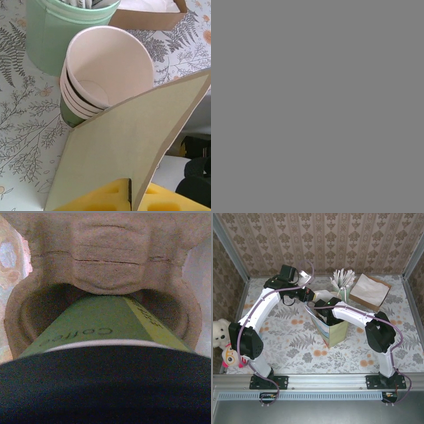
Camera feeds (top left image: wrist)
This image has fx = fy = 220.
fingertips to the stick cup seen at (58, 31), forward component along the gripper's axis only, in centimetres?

18.9 cm

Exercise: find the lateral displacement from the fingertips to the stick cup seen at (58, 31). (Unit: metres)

left 0.080 m

